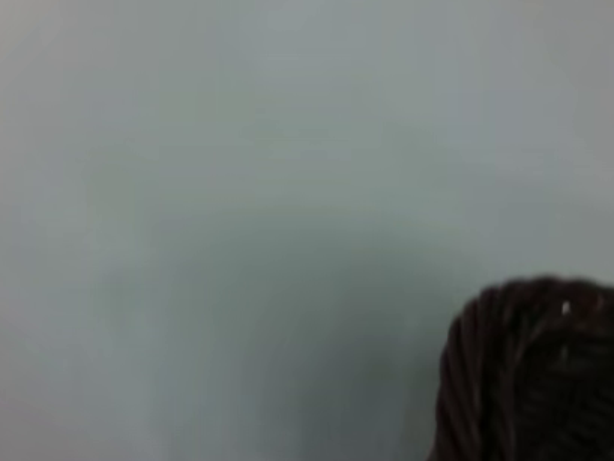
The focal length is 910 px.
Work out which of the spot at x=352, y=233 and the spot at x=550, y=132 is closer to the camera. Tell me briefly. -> The spot at x=352, y=233, it seems.
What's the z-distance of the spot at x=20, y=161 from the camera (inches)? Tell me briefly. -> Around 13.6 in.
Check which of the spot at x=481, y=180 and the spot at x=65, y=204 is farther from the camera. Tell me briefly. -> The spot at x=481, y=180.
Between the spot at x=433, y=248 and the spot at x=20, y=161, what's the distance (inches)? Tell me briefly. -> I get 6.7 in.
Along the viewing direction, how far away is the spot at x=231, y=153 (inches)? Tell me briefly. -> Around 14.9 in.
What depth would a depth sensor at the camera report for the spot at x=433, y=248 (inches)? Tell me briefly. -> Roughly 15.1 in.
